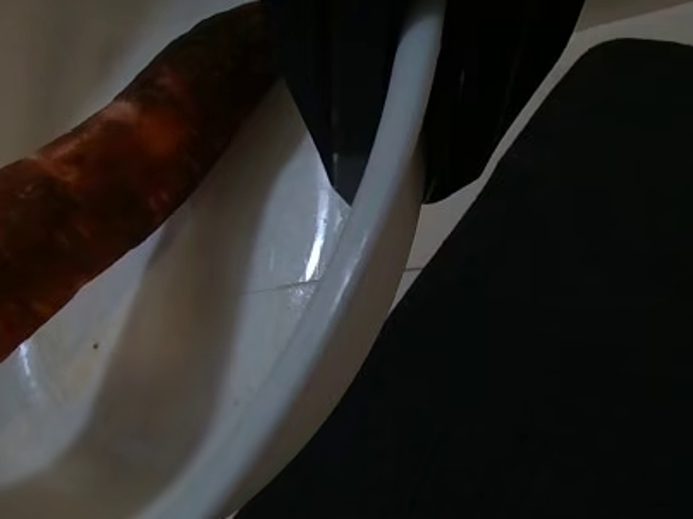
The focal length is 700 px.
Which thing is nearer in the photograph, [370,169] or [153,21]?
[370,169]

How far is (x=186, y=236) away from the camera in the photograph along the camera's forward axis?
0.141 metres

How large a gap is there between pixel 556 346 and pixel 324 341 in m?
0.280

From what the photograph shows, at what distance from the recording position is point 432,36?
6.8 centimetres

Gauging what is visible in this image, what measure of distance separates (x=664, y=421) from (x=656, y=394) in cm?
1.3

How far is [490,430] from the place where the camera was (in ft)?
1.032

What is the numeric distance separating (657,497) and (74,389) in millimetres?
227

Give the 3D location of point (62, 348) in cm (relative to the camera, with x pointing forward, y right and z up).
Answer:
(14.7, -6.0, -1.9)

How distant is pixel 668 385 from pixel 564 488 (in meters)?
0.062

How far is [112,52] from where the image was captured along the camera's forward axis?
0.166 m

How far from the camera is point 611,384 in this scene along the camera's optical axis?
30.5 cm

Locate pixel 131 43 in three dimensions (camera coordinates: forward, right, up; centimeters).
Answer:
(16.3, -5.0, 5.1)

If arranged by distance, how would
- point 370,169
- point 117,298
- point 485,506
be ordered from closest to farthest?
point 370,169, point 117,298, point 485,506

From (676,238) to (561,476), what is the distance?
5.08 inches

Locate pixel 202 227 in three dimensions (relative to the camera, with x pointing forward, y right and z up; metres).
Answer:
(0.140, -0.029, 0.006)

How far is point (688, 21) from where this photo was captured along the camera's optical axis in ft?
2.889

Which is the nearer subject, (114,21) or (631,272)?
(114,21)

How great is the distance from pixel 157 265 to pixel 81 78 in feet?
0.192

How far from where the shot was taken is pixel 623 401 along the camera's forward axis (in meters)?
0.299

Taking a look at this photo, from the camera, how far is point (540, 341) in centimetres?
33.0

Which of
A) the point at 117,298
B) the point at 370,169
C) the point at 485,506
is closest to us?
the point at 370,169

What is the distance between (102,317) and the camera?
0.145m

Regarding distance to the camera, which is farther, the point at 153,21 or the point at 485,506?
the point at 485,506
